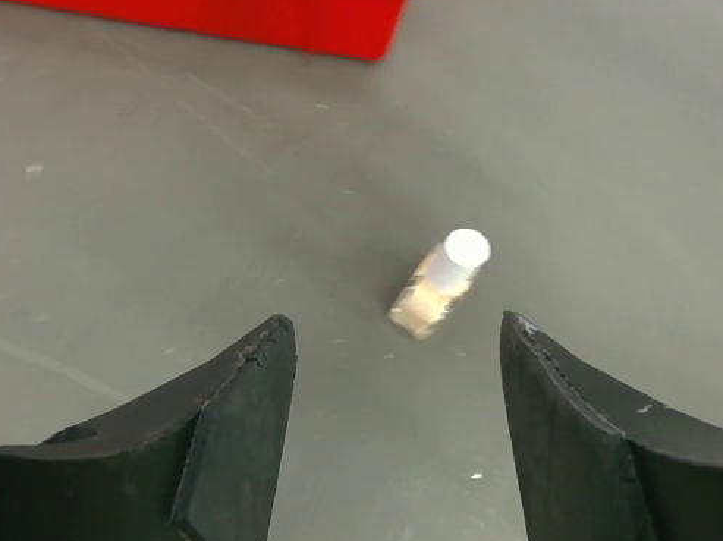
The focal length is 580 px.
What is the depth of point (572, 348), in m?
0.279
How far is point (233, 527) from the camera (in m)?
0.096
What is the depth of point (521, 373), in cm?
12.0
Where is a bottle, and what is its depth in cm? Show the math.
Location: (442, 282)
Endpoints: (420, 264), (459, 297)
Size in pixels = √((459 - 420)² + (297 - 264)²) = 51 px
Actual size ≈ 2.0 cm
Distance = focal length × actual size / size in pixels = 580 × 2.0 / 51 = 22.7 cm
